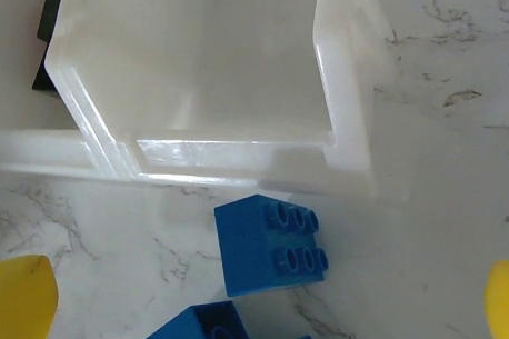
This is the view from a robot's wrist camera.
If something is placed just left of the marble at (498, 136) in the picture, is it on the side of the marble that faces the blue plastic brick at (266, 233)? Yes.
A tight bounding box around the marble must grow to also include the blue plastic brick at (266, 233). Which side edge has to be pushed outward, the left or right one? Left.
